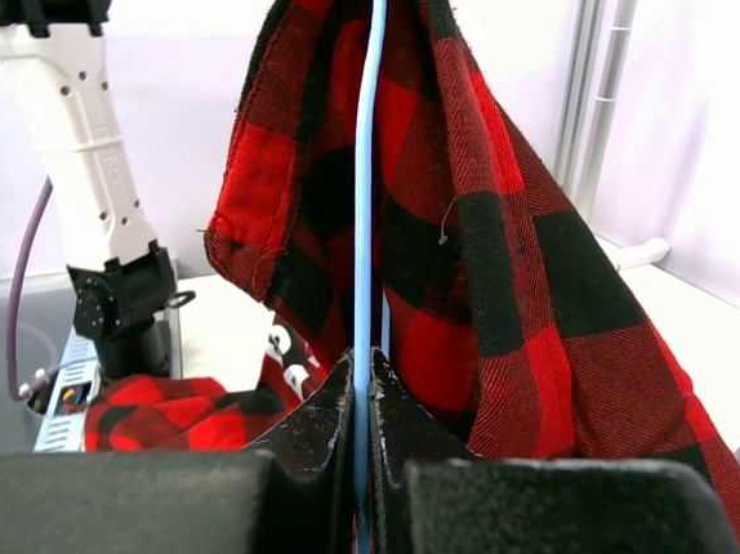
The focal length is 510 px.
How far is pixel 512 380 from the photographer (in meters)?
0.132

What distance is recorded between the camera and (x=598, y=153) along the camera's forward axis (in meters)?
0.654

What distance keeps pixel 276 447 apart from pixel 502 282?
3.08 inches

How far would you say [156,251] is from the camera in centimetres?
48.7

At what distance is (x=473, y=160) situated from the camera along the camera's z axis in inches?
5.26

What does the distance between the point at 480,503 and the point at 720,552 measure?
0.015 metres

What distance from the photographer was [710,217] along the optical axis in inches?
28.31

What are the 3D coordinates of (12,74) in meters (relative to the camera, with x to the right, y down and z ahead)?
(-0.268, -0.152, 0.381)

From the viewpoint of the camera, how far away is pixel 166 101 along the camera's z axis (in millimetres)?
712

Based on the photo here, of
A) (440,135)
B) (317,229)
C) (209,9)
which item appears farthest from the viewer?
(209,9)

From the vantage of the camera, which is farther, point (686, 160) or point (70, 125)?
point (686, 160)

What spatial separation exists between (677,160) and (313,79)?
773 mm

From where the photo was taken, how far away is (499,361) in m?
0.132

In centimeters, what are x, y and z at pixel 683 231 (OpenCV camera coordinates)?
(48.1, -7.0, 76.5)

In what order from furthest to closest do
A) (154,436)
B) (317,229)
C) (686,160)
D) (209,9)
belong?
(686,160)
(209,9)
(154,436)
(317,229)

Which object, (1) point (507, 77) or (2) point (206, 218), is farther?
(1) point (507, 77)

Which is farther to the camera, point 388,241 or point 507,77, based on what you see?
point 507,77

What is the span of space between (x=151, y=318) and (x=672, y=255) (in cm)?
75.9

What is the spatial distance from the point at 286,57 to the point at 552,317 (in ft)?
0.373

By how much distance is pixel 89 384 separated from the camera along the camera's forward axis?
1.748 feet

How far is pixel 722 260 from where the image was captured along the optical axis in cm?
71.4

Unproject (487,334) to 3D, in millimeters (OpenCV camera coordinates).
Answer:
(31, 15, 133)

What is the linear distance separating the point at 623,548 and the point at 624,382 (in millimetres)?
143
